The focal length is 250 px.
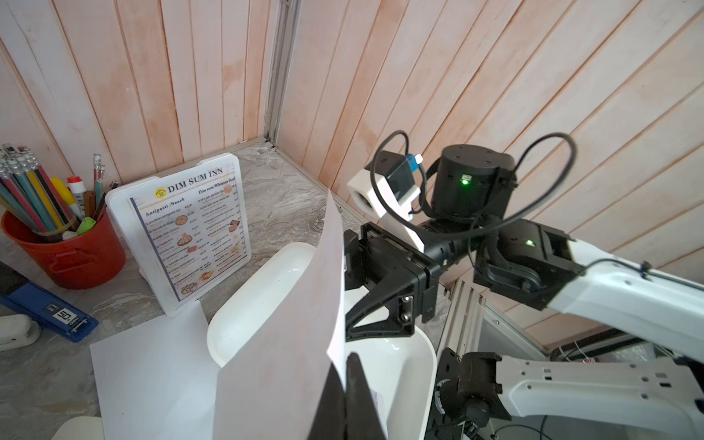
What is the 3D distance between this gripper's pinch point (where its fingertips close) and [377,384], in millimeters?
420

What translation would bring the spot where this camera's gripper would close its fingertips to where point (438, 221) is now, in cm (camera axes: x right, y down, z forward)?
(9.7, -5.4, 16.4)

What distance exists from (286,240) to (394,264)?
39.6 cm

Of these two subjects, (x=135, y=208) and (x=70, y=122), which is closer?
(x=135, y=208)

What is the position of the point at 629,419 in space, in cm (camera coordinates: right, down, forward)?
(34.0, 21.8, 29.4)

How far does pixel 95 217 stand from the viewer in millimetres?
331

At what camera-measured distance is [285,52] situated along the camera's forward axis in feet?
2.06

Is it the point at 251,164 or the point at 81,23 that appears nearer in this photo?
the point at 81,23

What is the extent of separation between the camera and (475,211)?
0.24 meters

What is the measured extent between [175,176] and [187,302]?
21.1cm

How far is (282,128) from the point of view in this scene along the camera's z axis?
2.498 feet

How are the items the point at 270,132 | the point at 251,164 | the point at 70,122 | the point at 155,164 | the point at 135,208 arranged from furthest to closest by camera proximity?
the point at 270,132, the point at 251,164, the point at 155,164, the point at 70,122, the point at 135,208

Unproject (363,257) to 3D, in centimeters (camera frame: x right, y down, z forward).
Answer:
(1.8, 3.1, 25.6)

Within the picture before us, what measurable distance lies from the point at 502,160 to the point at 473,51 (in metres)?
0.35

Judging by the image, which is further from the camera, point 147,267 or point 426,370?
point 426,370

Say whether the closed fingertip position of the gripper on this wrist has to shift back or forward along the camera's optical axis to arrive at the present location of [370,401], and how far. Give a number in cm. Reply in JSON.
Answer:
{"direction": "back", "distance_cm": 2.5}

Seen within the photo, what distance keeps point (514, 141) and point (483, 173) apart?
37.1cm

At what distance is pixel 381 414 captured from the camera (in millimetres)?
422

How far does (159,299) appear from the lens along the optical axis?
364mm

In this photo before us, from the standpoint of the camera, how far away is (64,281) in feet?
1.15

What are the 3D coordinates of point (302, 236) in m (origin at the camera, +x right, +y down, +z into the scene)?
(-0.104, 0.026, 0.590)

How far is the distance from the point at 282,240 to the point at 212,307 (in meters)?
0.19

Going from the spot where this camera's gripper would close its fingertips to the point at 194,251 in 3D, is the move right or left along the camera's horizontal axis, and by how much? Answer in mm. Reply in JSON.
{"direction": "left", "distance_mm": 233}

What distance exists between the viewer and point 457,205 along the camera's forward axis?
23.8cm

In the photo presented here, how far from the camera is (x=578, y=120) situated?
436 millimetres

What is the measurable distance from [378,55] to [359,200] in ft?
1.57

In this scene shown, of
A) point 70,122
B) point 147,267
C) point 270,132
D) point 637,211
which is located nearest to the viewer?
point 147,267
